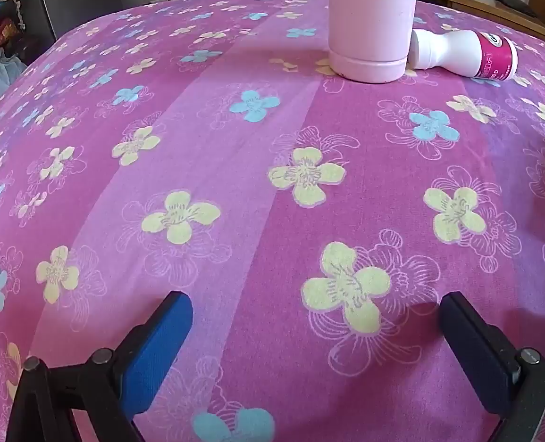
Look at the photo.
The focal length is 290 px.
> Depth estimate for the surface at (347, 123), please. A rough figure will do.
17cm.
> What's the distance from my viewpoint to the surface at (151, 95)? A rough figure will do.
23cm.
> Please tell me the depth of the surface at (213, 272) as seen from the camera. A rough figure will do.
13cm.
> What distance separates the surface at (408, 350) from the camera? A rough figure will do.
10cm.
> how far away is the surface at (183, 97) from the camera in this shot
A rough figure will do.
22cm.
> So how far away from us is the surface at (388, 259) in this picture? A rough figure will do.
12cm.
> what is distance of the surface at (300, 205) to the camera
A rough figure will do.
14cm.
